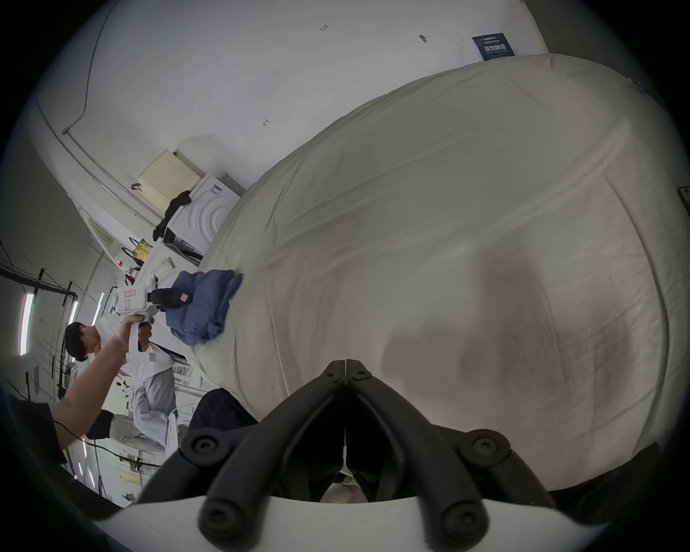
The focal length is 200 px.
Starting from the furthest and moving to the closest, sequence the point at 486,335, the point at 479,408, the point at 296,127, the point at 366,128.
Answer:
the point at 296,127 > the point at 366,128 > the point at 486,335 > the point at 479,408

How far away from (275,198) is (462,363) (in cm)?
63.2

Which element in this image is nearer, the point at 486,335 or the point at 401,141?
the point at 486,335

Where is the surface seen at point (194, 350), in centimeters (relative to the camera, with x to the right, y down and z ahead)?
(-42.1, 20.7, 44.5)

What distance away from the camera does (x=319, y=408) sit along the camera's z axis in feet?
0.220

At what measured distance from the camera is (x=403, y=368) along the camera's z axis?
140 millimetres

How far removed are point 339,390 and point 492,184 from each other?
0.224 m

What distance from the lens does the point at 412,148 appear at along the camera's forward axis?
0.272 metres

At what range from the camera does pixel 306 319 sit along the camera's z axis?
0.750 feet

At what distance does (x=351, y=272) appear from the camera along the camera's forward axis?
0.724 feet

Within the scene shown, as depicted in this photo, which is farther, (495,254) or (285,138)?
(285,138)

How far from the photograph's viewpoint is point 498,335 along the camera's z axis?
0.110 metres

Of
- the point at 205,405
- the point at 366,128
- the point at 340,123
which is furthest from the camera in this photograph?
the point at 340,123

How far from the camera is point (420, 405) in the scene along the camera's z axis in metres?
0.119

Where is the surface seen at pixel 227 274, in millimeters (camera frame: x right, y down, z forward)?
(-278, -5, 432)

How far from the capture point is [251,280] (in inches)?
14.96

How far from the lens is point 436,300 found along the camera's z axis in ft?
0.492

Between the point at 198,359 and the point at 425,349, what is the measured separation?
54.4 centimetres

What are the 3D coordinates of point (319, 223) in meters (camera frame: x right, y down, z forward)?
(-0.041, -0.085, 0.319)

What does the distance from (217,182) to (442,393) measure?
1.735 metres

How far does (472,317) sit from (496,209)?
10.5 centimetres

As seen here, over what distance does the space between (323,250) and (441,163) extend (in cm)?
19.7
